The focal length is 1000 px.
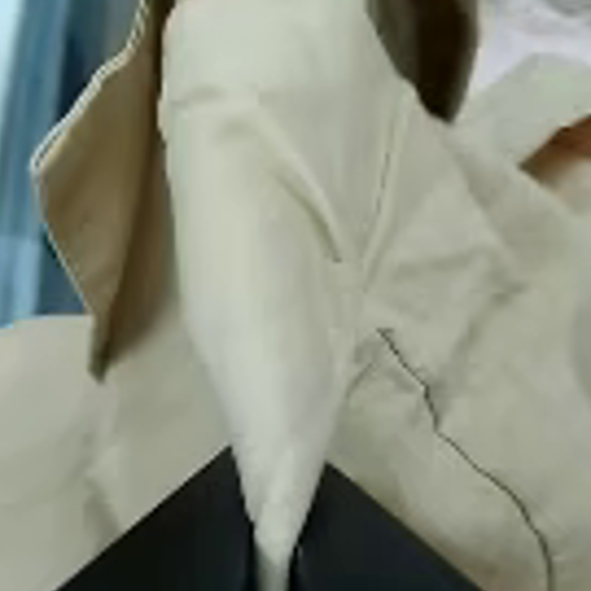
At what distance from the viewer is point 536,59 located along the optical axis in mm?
550

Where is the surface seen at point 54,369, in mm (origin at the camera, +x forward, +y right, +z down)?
(562, -136, 42)

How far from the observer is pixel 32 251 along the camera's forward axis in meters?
0.647

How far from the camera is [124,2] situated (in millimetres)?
861

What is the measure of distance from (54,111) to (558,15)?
1.210 ft

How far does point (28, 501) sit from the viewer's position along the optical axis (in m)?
0.499

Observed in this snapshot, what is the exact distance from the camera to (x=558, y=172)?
1.691 ft

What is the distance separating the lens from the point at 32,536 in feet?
1.582

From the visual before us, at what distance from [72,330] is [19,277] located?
76 millimetres

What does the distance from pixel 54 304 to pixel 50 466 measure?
0.126 m

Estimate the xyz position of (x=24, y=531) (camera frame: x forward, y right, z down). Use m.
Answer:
(0.486, -0.134, 0.117)

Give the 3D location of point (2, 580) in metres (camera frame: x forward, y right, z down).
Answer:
(0.468, -0.140, 0.136)

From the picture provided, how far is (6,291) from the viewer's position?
0.627 m

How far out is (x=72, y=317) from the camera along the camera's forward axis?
58.9 cm

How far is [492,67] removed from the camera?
2.158 ft

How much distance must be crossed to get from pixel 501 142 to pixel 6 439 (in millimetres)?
302
